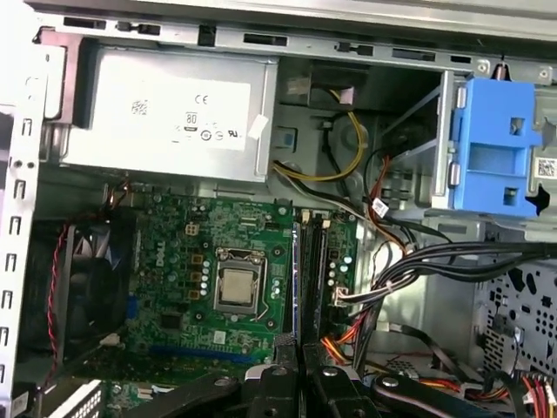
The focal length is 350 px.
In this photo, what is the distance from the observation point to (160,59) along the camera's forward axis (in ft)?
0.721

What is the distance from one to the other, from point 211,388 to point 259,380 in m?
0.015

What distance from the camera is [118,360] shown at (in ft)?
1.059

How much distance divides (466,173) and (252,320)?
24.6cm

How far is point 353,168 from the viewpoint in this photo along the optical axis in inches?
12.95

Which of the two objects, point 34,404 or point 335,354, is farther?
point 335,354

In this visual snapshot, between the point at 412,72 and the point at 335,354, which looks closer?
the point at 412,72

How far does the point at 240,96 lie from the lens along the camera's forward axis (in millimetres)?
220

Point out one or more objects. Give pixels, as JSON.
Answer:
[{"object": "stick", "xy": [295, 279]}]

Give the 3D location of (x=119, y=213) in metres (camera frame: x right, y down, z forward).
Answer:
(-0.136, 0.001, 0.297)

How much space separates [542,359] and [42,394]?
39.8 centimetres

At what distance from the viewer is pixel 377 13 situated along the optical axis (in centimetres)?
19.9

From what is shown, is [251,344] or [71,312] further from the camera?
[251,344]

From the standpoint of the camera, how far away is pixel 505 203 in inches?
8.23

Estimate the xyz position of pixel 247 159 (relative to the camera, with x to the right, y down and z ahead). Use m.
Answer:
(-0.018, -0.033, 0.219)

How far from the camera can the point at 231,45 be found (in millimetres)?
211

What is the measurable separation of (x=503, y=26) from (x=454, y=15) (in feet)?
0.095

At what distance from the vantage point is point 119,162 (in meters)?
0.220
